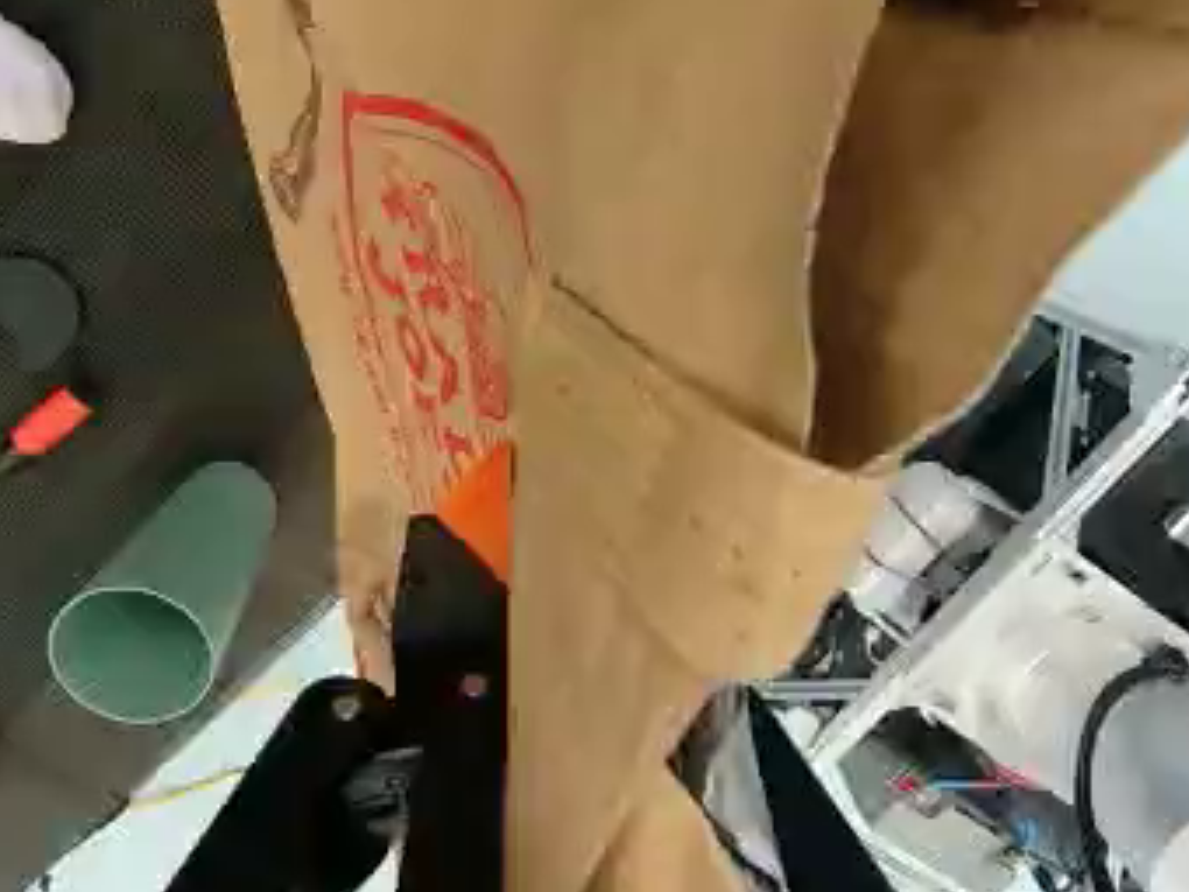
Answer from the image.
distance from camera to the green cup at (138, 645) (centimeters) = 48.3
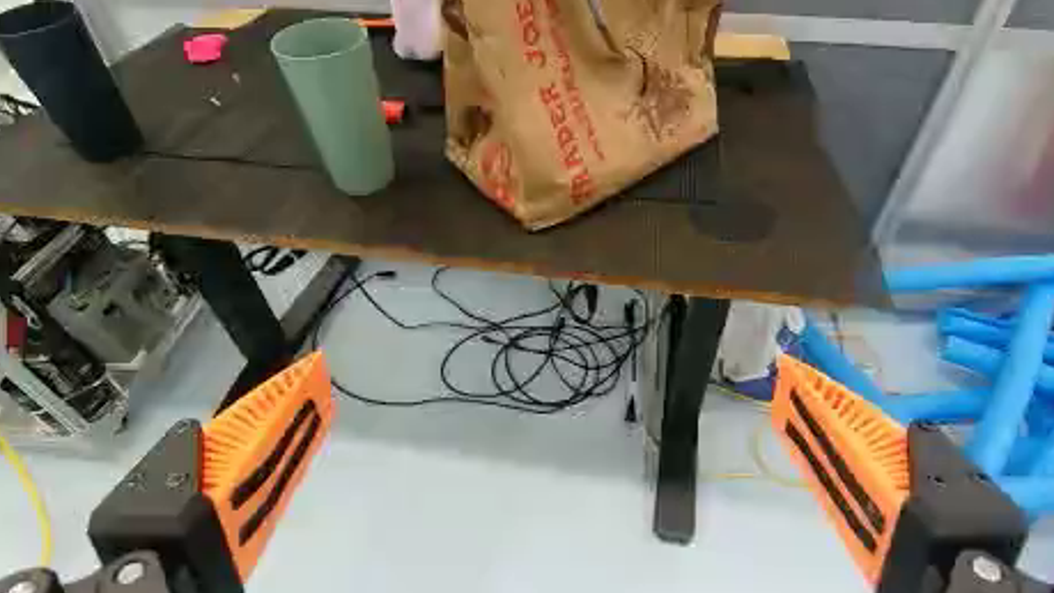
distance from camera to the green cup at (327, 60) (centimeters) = 49.3
